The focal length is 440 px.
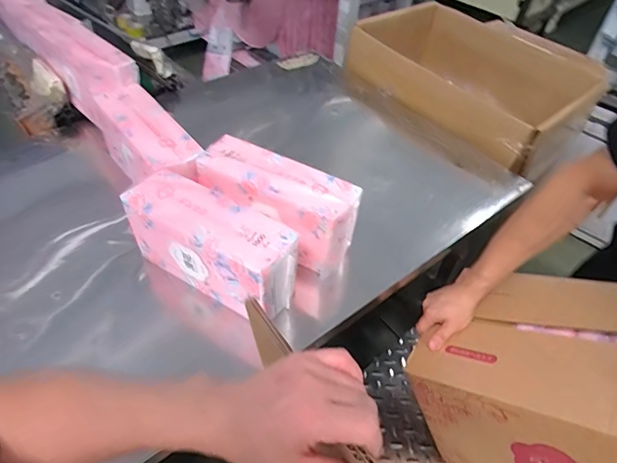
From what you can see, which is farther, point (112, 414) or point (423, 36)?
point (423, 36)

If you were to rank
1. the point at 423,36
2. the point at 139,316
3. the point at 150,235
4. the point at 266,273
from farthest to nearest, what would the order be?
the point at 423,36, the point at 139,316, the point at 150,235, the point at 266,273

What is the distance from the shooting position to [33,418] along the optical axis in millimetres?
303

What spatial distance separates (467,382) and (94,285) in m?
0.595

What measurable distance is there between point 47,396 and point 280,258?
303 millimetres

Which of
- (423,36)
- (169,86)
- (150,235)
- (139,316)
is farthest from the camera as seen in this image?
(423,36)

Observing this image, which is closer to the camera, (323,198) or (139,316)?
(323,198)

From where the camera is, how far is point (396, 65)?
3.446ft

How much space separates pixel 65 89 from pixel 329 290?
63.7 cm

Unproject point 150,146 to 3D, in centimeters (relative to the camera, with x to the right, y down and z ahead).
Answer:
(-24.9, -13.4, 69.3)

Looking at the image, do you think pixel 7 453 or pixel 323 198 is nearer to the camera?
pixel 7 453

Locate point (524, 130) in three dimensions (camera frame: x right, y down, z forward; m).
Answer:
(0.440, -0.205, 0.891)

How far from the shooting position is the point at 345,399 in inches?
11.10

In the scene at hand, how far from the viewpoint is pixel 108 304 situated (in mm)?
735

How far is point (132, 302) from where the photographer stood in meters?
0.756

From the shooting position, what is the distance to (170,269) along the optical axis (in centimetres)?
66.0

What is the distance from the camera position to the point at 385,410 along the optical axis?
0.899 meters

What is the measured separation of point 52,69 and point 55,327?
479 millimetres

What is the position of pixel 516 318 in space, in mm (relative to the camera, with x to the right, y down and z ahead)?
(340, 143, 715)

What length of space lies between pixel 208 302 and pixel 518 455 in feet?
1.708

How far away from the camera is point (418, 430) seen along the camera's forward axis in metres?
0.875

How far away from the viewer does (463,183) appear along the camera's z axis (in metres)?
1.064

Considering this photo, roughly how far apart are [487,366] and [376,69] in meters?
0.743
